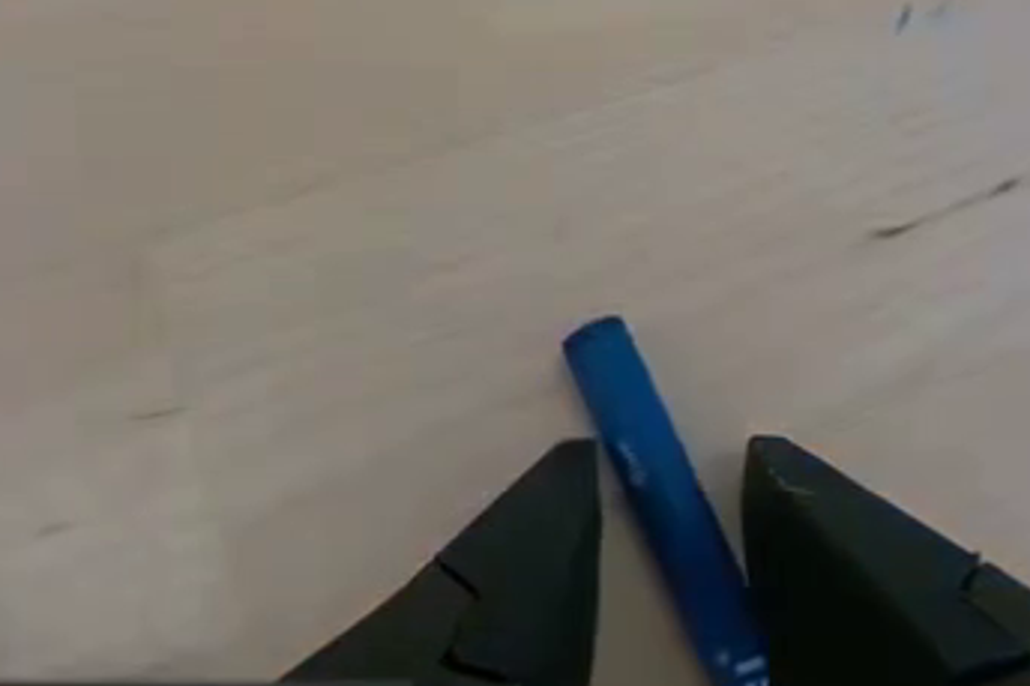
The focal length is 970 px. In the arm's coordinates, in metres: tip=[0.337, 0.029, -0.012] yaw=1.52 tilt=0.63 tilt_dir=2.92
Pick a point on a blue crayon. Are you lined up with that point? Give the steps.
Blue crayon: pixel (660, 492)
Going straight down, the gripper lands at: (652, 491)
Gap right in the picture ~ 0.000 m
Gap up in the picture ~ -0.001 m
Picture right, in the arm's axes = (cos(yaw), sin(yaw)) = (cos(1.52), sin(1.52)) = (0.051, 0.999)
Picture up, in the arm's axes = (-sin(yaw), cos(yaw)) = (-0.999, 0.051)
Move = gap right * picture right + gap up * picture up = 0.000 * (0.051, 0.999) + (-0.001) * (-0.999, 0.051) = (0.001, 0.000) m
Target = tip + move = (0.337, 0.029) + (0.001, 0.000) = (0.338, 0.029) m
Distance to move = sqrt(0.001**2 + 0.000**2) = 0.001 m
Lined up (within 0.02 m)? 0.001 < 0.02, so yes
